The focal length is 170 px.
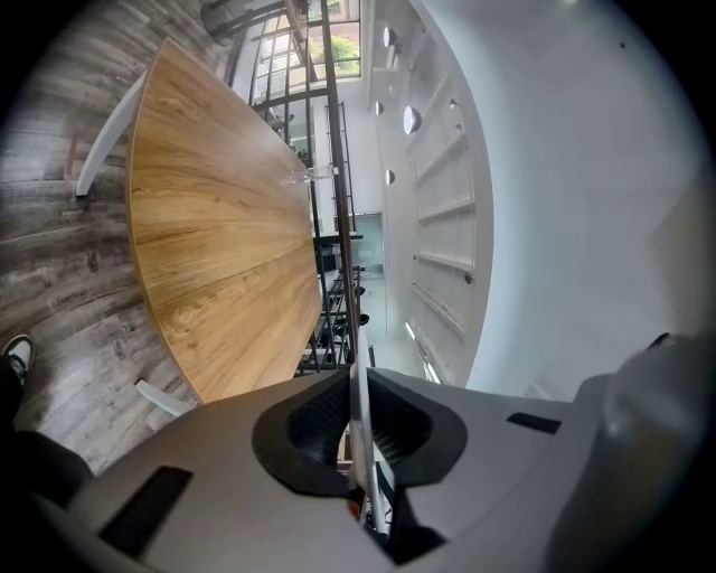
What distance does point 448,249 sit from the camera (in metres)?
4.10

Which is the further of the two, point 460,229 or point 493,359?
point 460,229

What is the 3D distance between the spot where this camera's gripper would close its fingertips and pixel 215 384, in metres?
0.34

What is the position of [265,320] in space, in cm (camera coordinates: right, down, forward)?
(-27.2, 10.6, 47.2)

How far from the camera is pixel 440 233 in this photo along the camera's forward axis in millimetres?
4360

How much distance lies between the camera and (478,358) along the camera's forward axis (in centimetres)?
135.0

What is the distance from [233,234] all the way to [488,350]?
202.1 cm

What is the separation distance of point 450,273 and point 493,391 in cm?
302.1

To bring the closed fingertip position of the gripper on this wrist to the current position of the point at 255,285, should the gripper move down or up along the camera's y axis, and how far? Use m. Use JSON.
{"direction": "up", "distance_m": 0.053}

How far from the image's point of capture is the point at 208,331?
25.6 cm

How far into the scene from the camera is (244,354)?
35.4 cm

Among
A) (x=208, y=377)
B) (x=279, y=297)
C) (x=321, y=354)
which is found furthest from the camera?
(x=321, y=354)

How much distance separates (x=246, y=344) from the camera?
36.9cm

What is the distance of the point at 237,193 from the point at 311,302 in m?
0.69

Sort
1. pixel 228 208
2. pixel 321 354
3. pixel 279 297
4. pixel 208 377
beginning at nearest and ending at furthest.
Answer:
pixel 208 377, pixel 228 208, pixel 279 297, pixel 321 354

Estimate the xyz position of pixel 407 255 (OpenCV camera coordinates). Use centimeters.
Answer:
(186.6, -107.3, 575.9)

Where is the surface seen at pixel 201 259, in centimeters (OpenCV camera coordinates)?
(-28.8, -5.1, 25.1)

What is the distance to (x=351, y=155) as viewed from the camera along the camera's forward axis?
512.1 cm

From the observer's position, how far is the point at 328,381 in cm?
8.6

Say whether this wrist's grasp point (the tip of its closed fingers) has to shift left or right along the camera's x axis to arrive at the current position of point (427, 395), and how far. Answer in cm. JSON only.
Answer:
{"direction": "right", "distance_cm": 2.5}

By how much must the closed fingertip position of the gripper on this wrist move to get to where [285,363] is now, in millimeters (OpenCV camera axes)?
(-264, 233, 455)

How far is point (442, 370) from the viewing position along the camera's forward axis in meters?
3.81

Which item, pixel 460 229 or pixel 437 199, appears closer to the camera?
pixel 460 229

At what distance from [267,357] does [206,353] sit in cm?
23.4

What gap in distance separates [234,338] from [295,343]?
0.38 m

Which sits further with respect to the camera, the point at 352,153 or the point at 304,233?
the point at 352,153

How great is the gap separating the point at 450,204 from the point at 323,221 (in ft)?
12.20
